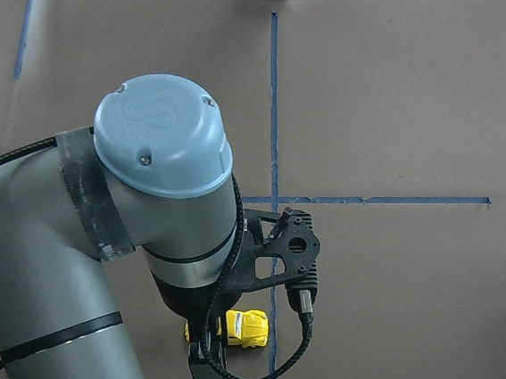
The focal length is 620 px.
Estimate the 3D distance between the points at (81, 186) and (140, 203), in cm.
3.5
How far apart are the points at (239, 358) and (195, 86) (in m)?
0.496
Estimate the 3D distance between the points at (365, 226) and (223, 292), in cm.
44.9
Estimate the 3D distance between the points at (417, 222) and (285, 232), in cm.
43.5
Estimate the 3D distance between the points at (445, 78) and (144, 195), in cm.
73.7
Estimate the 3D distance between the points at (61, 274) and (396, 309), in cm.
55.6
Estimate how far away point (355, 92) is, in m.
0.971
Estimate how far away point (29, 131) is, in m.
0.934
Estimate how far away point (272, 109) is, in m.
0.951
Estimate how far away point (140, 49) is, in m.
0.986
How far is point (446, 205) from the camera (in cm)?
89.7
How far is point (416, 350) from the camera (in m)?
0.821
